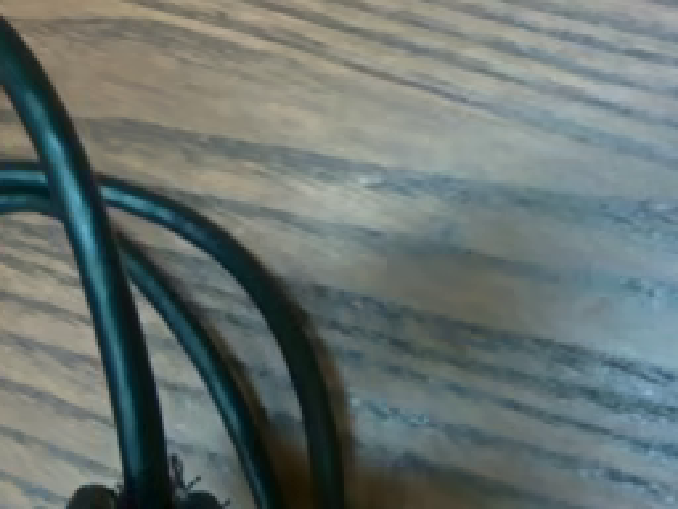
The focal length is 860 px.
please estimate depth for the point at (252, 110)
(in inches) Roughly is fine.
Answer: I'd estimate 6 in.
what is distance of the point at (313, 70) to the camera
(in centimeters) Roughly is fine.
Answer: 15 cm or so.
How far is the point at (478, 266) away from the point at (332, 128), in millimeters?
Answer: About 32 mm apart.
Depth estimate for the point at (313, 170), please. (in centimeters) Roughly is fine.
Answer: Its depth is about 14 cm.
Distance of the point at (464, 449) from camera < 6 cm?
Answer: nope
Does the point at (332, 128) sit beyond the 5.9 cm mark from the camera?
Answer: yep
